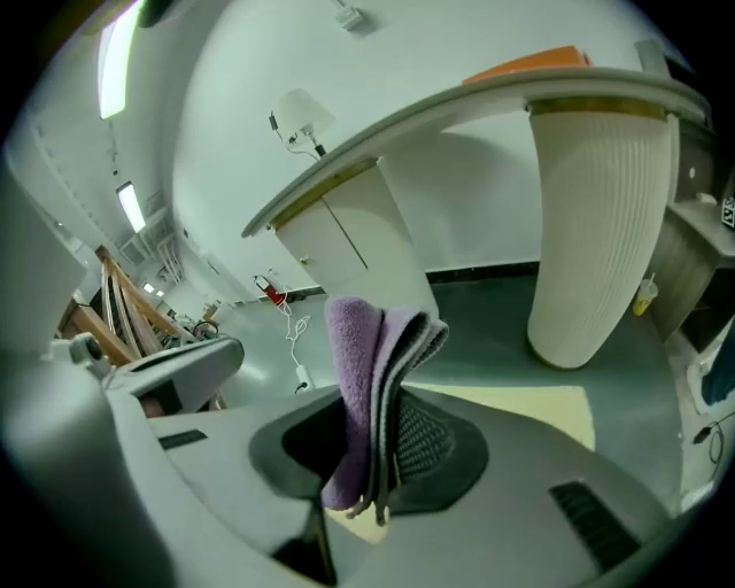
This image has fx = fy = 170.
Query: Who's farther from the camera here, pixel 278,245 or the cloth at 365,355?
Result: I think pixel 278,245.
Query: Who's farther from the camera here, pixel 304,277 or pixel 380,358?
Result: I think pixel 304,277.
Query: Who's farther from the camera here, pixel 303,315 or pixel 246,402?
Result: I think pixel 303,315.
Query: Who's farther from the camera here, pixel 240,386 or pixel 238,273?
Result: I think pixel 238,273.
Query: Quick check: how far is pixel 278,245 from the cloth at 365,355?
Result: Estimated: 1.54 m.
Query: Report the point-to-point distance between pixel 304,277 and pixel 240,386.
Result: Roughly 1.17 m in a straight line.
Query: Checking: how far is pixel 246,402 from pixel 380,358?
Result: Approximately 1.57 m.
